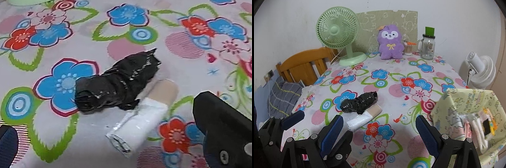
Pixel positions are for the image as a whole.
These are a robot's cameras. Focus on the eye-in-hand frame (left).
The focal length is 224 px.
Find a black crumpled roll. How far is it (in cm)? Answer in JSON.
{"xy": [119, 88], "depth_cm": 21.6}
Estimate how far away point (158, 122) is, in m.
0.21
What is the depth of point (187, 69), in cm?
27.4
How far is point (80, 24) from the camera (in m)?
0.37
